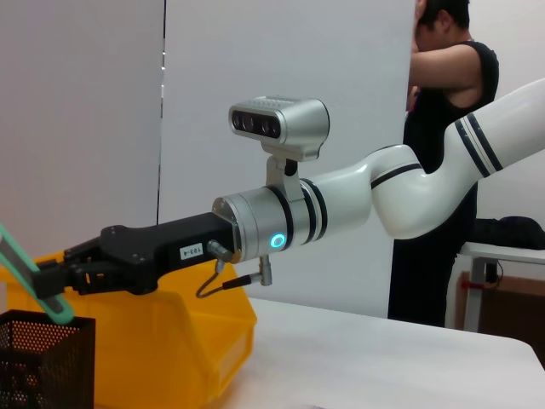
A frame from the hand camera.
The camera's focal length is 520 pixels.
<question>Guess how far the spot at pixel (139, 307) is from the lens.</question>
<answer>44.8 cm</answer>
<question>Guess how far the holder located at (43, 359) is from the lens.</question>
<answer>32.6 cm</answer>
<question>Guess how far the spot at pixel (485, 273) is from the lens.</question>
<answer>222.1 cm</answer>
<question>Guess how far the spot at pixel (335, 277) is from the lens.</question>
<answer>84.2 cm</answer>
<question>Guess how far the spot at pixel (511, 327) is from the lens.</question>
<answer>231.1 cm</answer>
